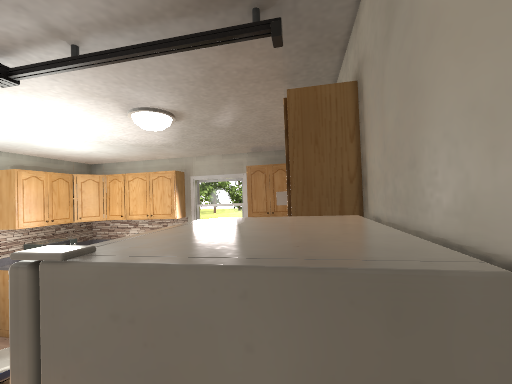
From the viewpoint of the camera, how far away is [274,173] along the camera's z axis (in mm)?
3452

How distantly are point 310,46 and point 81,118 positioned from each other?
78.37 inches

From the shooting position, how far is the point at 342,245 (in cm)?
38.0

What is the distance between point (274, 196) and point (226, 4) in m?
2.705

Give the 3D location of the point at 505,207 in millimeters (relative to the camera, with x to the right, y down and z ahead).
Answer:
(309, 19, 290)

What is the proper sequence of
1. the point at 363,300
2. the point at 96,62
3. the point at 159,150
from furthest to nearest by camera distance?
the point at 159,150, the point at 96,62, the point at 363,300

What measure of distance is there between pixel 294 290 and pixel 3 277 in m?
4.459

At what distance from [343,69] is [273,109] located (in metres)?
0.767

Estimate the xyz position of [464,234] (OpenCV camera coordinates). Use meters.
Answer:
(0.327, 0.067, 0.367)

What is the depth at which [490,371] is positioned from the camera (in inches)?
9.15

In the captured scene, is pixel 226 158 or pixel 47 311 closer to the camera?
pixel 47 311

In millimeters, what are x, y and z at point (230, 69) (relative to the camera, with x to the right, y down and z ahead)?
(-146, -703, 1343)

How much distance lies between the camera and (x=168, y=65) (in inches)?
50.39

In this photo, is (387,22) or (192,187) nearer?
(387,22)

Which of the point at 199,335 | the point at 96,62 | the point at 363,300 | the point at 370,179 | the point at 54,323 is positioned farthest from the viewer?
the point at 96,62

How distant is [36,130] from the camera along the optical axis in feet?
7.597

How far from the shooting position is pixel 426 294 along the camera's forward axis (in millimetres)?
244

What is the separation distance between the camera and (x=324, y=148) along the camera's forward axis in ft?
3.315

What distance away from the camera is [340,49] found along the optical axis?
3.917 ft

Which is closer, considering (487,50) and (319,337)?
(319,337)

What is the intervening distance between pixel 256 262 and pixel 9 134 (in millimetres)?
3379

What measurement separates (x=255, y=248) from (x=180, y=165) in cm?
398.6

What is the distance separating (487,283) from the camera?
234 millimetres
